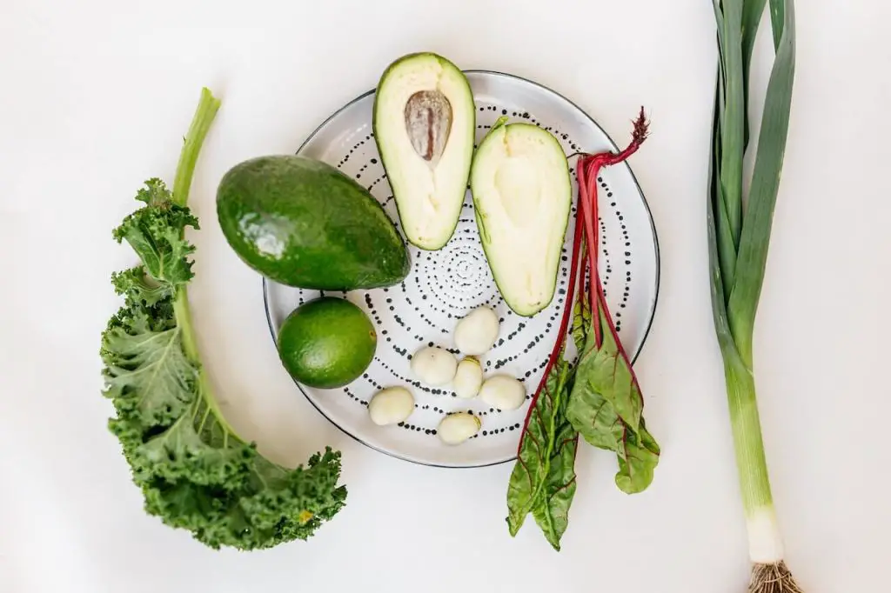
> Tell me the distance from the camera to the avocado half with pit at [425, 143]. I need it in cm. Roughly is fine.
Approximately 55 cm.
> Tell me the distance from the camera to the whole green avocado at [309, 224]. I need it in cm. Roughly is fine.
Approximately 53 cm.
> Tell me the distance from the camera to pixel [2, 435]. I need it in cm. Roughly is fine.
Approximately 62 cm.
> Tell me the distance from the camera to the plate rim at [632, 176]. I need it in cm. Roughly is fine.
Approximately 59 cm.
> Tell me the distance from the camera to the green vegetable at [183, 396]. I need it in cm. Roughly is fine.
Approximately 57 cm.
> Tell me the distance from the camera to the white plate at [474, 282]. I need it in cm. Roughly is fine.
Approximately 61 cm.
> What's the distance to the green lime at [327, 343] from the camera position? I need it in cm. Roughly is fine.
Approximately 55 cm.
